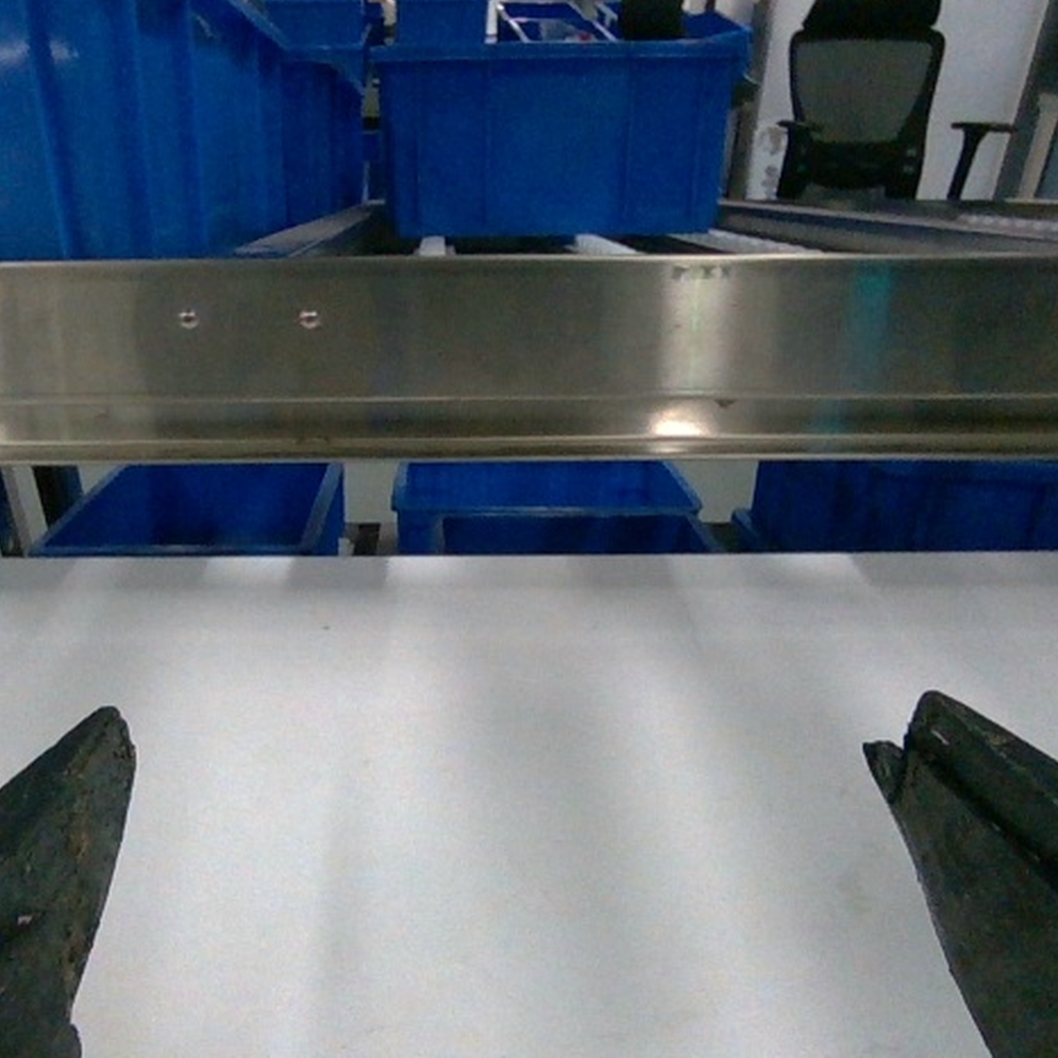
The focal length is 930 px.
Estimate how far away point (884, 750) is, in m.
0.102
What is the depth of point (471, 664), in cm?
46.0
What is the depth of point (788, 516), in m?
0.979
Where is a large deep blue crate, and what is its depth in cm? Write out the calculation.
Position in the image: (516, 139)
Edge pixels: (387, 141), (724, 121)
Size in pixels = √((724 - 387)² + (141 - 121)²) = 338 px
Physical size ≈ 32.8 cm
Depth = focal length · physical size / size in pixels = 930 · 32.8 / 338 = 90.2 cm
